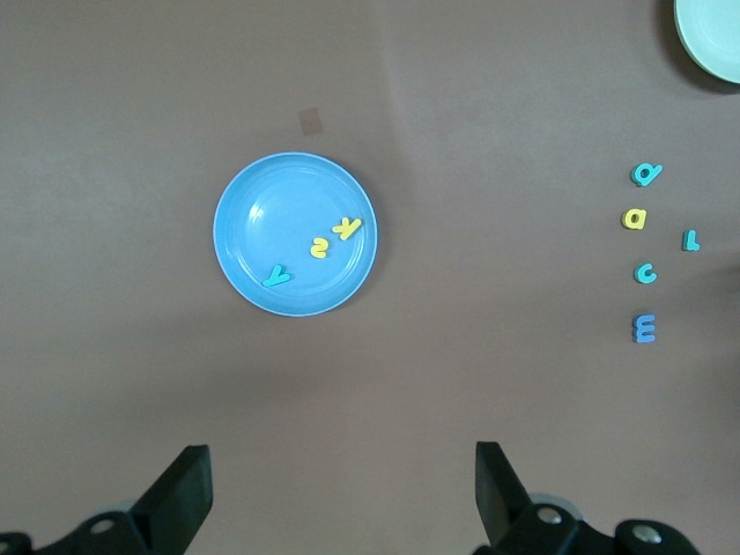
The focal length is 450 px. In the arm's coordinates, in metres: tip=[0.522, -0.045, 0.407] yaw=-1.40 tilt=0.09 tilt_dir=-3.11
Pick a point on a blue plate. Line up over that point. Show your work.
Blue plate: pixel (294, 224)
Going straight down, the gripper lands at: (369, 273)
Error right in the image ≈ -0.091 m
Error up in the image ≈ 0.064 m
Image right, in the arm's axes = (cos(yaw), sin(yaw)) = (cos(-1.40), sin(-1.40)) = (0.170, -0.985)
Image up, in the arm's axes = (-sin(yaw), cos(yaw)) = (0.985, 0.170)
Move = error right × image right + error up × image up = -0.091 × (0.170, -0.985) + 0.064 × (0.985, 0.170) = (0.048, 0.101) m
Goal = tip + move = (0.522, -0.045) + (0.048, 0.101) = (0.570, 0.056) m
Length of the move = √(0.048² + 0.101²) = 0.112 m
Lined up already (within 0.02 m)? 0.112 ≥ 0.02, so no
